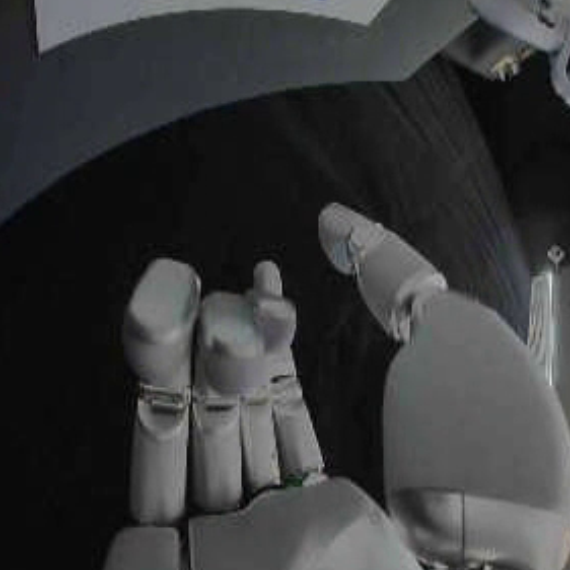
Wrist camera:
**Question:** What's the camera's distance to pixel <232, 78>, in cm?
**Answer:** about 30.2 cm

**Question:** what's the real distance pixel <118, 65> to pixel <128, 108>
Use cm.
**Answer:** about 5.2 cm

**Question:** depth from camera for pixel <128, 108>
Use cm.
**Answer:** about 22.8 cm

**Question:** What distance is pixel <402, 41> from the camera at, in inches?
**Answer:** about 17.9 in

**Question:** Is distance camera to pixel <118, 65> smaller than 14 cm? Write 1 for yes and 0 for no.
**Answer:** 0

